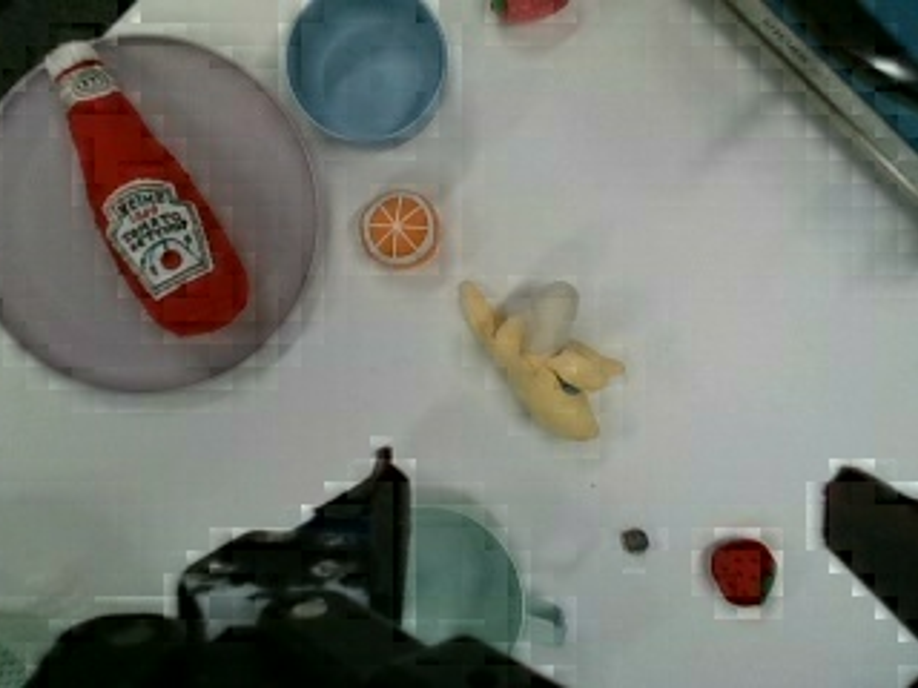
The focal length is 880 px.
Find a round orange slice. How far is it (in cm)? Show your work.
Location: (400, 227)
Opposite edges: (398, 190), (398, 268)
Size in pixels = 268 - 190 = 78 px
True size ≈ 5.3 cm
Depth = focal length * true size / size in pixels = 880 * 5.3 / 78 = 59.8 cm
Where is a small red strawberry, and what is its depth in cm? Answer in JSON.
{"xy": [741, 569], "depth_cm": 60.4}
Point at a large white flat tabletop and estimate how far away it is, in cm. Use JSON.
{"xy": [738, 288], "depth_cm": 62.5}
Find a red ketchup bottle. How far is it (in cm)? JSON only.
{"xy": [153, 216], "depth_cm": 52.9}
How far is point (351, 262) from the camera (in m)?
0.608
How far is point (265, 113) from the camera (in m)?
0.596
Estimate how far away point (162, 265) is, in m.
0.531
